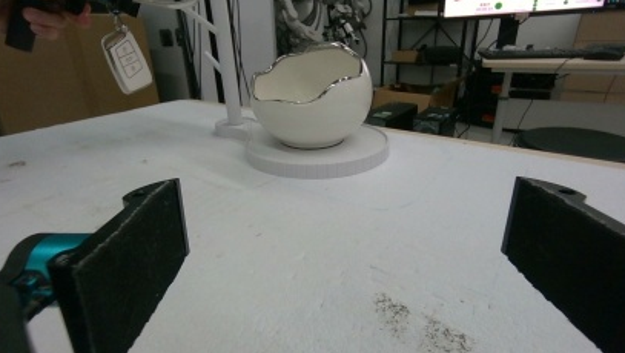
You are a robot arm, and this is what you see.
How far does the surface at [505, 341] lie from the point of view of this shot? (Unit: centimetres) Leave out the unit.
15.5
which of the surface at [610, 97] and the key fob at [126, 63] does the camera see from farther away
surface at [610, 97]
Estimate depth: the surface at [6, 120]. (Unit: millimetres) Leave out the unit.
1268
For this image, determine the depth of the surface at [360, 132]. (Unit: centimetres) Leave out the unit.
41.4
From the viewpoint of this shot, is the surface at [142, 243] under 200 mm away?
yes
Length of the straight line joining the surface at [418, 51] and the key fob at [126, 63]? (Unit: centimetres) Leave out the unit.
271.7
